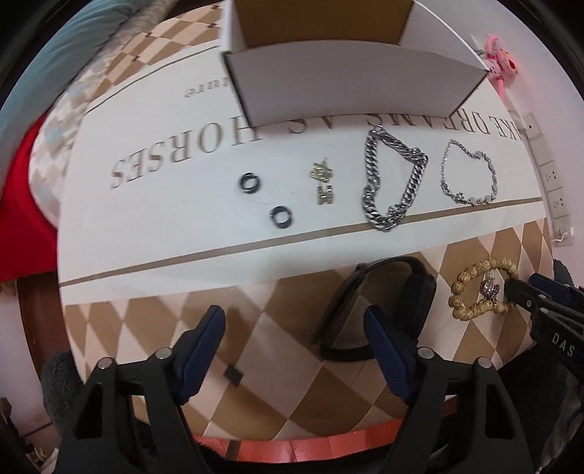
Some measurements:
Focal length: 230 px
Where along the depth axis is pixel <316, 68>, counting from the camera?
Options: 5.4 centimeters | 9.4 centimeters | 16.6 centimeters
9.4 centimeters
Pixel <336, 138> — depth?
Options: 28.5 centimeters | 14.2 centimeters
14.2 centimeters
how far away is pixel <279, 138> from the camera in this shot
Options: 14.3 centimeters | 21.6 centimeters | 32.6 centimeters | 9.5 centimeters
14.3 centimeters
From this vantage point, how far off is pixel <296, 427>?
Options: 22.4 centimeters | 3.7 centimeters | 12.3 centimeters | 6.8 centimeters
12.3 centimeters
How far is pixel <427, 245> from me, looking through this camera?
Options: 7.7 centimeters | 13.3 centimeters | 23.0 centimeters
13.3 centimeters
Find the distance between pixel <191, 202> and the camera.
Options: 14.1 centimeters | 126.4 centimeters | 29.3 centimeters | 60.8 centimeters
14.1 centimeters
